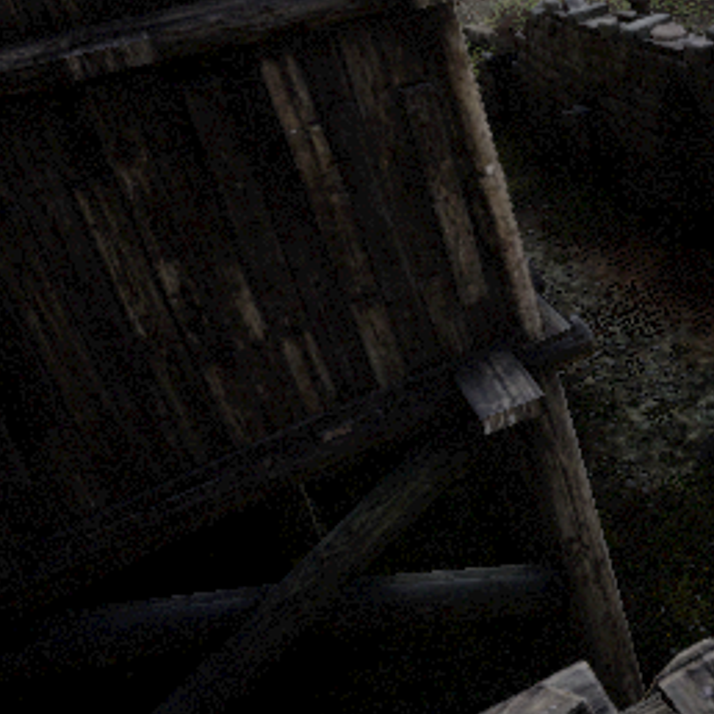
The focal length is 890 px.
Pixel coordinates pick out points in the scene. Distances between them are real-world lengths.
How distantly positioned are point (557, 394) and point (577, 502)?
36.0 inches

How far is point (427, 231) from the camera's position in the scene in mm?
5955

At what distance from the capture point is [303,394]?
6242 millimetres

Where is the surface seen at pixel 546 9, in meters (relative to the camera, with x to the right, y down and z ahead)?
(3.93, -7.32, 17.49)

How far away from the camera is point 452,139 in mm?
5696

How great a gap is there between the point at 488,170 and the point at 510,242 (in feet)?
1.86

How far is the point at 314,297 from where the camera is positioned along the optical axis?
5960mm

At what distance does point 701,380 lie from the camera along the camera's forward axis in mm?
12476

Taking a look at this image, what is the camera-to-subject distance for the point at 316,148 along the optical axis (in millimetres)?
5447

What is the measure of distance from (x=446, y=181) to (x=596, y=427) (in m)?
7.27

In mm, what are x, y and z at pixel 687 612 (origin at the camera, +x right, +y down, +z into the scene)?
(3401, 2572, 9260)

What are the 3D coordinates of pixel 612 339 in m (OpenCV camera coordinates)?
(4.05, -0.26, 13.78)

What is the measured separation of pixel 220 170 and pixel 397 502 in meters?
2.75

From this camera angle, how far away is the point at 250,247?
18.6 ft

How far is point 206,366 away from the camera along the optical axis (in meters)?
5.97

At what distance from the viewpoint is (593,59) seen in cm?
1605
